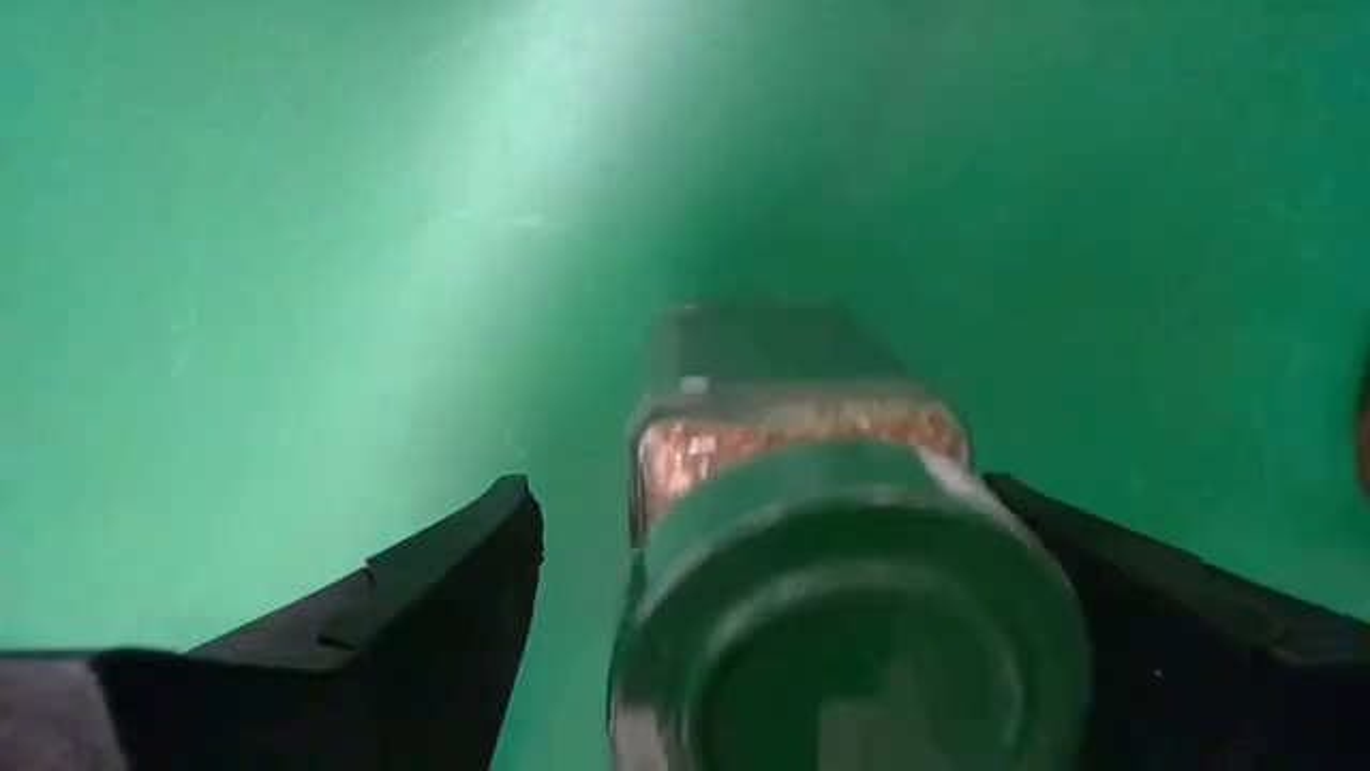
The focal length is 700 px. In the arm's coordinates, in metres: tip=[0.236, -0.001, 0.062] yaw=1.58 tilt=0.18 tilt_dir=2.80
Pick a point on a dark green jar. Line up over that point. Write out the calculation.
Dark green jar: at (848, 622)
Spot straight below the gripper: (755, 513)
Offset right in the picture ≈ 0.002 m
Offset up in the picture ≈ 0.007 m, after correcting for the viewing angle (in raw pixels, the point is below the landing spot)
Picture right, in the arm's axes = (cos(yaw), sin(yaw)) = (cos(1.58), sin(1.58)) = (-0.009, 1.000)
Picture up, in the arm's axes = (-sin(yaw), cos(yaw)) = (-1.000, -0.009)
Move = offset right · picture right + offset up · picture up = 0.002 · (-0.009, 1.000) + 0.007 · (-1.000, -0.009) = (-0.007, 0.002) m
Goal = tip + move = (0.236, -0.001) + (-0.007, 0.002) = (0.229, 0.001) m
Distance to move = √((-0.007)² + 0.002²) = 0.007 m
Lined up before the move (within 0.02 m)? 0.007 < 0.02, so yes
